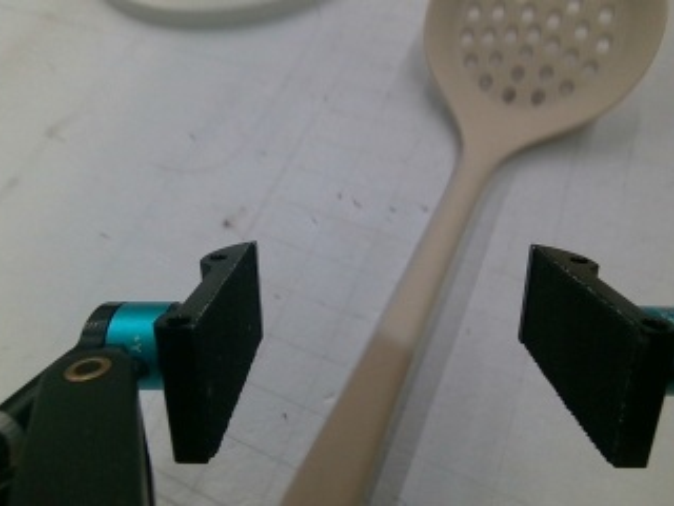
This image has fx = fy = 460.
Query: Compute the norm of the vector from the spot at pixel [430, 176] to the spot at pixel [47, 24]. Give it in centimetres. Roughly is fine. Don't use digits.
Result: twenty-six centimetres
Query: The spot at pixel [180, 239] and the spot at pixel [483, 471]: which is further from the camera?
Result: the spot at pixel [180, 239]
Query: In this picture, how far from the camera is the spot at pixel [430, 176] (centimetres)? Roughly is fine. Don't use digits.
Result: twenty-one centimetres
Query: checking depth order, the spot at pixel [533, 399] or the spot at pixel [47, 24] nearer the camera?
Result: the spot at pixel [533, 399]
Query: What's the camera's distance to the spot at pixel [272, 224] (centimetres)? Roughly is fine. Don't use digits.
Result: twenty-one centimetres
Query: What's the depth of the spot at pixel [110, 76] in this frame (centimetres)? Roughly is fine. Don't use digits.
Result: twenty-six centimetres
